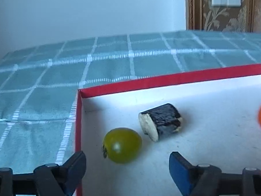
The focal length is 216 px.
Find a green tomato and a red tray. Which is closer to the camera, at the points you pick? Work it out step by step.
Green tomato: at (123, 145), depth ≈ 18.5 cm
Red tray: at (163, 82), depth ≈ 28.0 cm
Comparison: 18.5 < 28.0
Closer to the camera: green tomato
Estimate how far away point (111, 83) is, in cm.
26.9
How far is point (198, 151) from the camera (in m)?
0.205
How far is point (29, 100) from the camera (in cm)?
31.7
